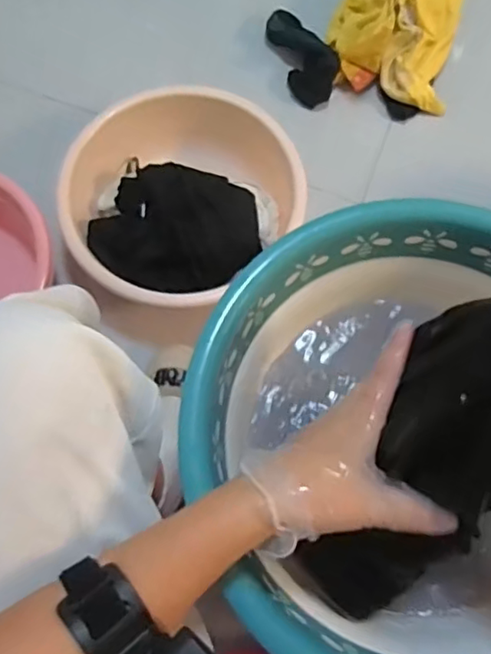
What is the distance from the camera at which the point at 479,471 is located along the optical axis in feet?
1.105

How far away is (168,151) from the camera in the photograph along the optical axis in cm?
88.8

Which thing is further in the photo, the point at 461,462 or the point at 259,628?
the point at 259,628

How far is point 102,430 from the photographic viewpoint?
14.96 inches

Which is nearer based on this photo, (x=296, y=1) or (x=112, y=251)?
(x=112, y=251)

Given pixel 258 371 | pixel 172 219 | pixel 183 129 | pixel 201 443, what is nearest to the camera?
pixel 201 443

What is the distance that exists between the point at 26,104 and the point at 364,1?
1.921 ft

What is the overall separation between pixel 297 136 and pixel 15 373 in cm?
73.7

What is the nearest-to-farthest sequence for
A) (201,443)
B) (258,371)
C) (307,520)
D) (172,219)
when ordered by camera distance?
(307,520)
(201,443)
(258,371)
(172,219)

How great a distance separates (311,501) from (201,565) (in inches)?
2.83

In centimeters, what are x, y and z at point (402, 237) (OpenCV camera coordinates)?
(13.5, -7.7, 50.0)

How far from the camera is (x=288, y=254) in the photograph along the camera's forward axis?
18.66 inches

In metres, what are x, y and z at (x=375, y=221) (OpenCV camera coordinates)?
(0.107, -0.087, 0.480)

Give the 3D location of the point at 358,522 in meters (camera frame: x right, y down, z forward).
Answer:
(0.068, 0.116, 0.355)

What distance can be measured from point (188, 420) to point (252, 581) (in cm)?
11.7

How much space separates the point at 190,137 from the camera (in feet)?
2.928

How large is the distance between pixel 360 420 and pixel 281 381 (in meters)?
0.173

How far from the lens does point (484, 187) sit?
978 mm

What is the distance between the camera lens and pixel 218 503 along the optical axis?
1.163ft

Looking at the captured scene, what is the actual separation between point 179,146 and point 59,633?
72.3 centimetres

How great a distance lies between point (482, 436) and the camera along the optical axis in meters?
0.329

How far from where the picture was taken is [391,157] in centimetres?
94.2

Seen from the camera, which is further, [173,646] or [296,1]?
[296,1]
